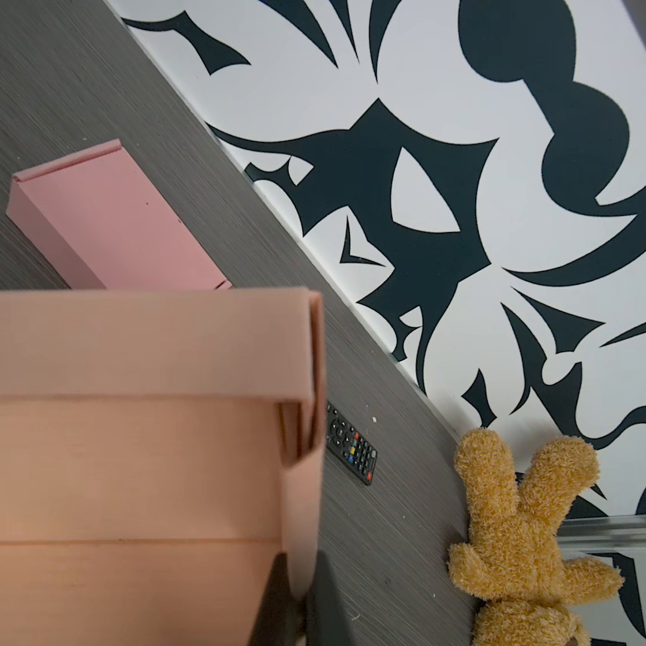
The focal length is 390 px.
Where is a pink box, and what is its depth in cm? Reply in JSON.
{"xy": [88, 208], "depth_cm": 31.5}
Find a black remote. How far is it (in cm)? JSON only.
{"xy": [346, 441], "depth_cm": 44.7}
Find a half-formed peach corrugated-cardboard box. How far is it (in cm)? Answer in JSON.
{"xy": [38, 499], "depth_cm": 13.3}
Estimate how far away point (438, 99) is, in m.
0.419
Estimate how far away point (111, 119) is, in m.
0.409
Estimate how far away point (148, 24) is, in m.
0.491
